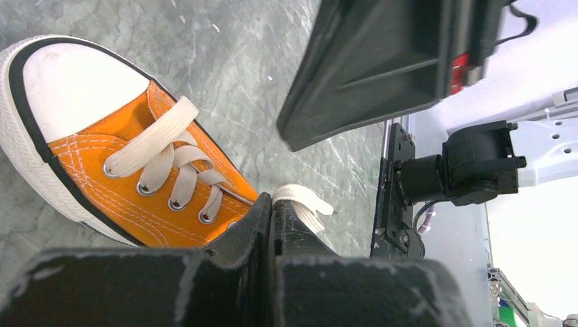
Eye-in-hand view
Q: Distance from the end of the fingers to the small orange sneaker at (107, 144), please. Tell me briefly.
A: 8.3 cm.
